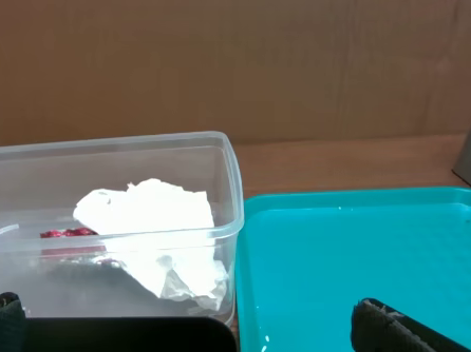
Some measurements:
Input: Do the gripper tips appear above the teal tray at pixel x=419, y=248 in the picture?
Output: No.
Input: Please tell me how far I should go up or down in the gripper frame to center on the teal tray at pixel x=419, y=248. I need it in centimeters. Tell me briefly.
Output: Shift 13.2 centimeters down.
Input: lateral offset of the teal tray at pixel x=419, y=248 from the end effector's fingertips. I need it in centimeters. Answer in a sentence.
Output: Relative to the jaws, the side-to-side position of the teal tray at pixel x=419, y=248 is 23.3 centimeters to the right.
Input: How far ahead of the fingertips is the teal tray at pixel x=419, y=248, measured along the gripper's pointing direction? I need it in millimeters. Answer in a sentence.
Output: The gripper's remaining advance to be level with the teal tray at pixel x=419, y=248 is 214 millimeters.
